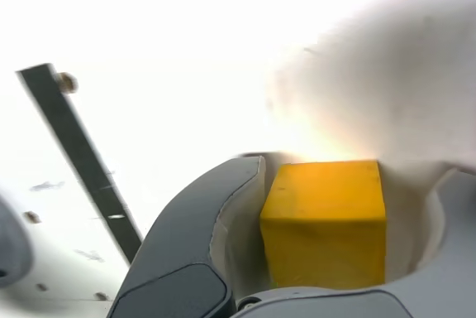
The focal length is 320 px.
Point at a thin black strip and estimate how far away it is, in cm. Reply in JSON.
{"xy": [39, 79], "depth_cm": 14.5}
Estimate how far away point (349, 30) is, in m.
0.108
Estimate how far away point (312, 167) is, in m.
0.132
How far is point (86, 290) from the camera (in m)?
0.223
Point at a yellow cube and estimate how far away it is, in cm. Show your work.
Pixel: (324, 210)
Edges: (260, 228), (385, 223)
Size in pixels = √((385 − 260)² + (228 − 223)²) = 125 px
Physical size ≈ 4.0 cm
Depth = focal length × physical size ÷ size in pixels = 320 × 4.0 ÷ 125 = 10.2 cm
